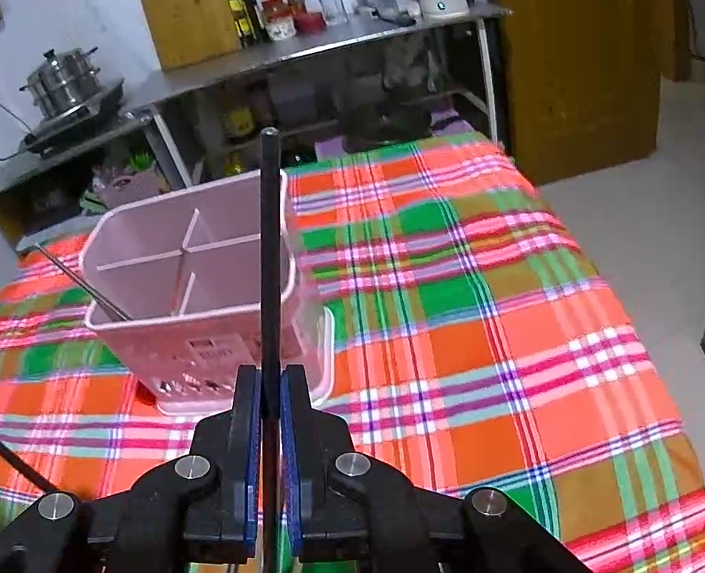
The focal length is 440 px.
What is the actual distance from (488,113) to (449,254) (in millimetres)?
1104

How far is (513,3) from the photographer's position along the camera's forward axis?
1.111m

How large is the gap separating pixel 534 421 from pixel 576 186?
1.570m

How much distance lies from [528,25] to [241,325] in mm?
1412

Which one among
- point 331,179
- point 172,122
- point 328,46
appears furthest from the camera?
point 172,122

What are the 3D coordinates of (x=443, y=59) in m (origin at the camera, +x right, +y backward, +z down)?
(0.369, -1.444, -0.816)

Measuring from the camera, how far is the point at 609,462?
0.720 ft

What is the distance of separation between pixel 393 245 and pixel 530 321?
148mm

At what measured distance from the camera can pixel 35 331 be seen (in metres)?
0.414

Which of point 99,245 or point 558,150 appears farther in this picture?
point 558,150

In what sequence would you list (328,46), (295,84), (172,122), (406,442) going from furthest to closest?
(295,84) > (172,122) > (328,46) > (406,442)

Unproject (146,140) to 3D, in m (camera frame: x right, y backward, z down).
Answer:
(-0.609, -1.167, -0.444)

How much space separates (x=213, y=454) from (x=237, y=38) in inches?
60.45

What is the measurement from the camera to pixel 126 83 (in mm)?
1365

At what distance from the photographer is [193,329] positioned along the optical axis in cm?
24.5

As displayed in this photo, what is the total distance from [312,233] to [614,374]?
309mm

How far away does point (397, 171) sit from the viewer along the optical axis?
0.528 metres

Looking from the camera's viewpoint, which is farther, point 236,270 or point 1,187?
point 1,187

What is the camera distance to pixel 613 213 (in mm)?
1398

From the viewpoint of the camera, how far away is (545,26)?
3.829 feet

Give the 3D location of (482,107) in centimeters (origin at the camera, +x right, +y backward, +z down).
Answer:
(44.9, -132.3, -57.3)

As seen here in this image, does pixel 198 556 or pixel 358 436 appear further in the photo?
pixel 358 436

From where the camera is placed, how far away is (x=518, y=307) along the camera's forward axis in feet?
1.063
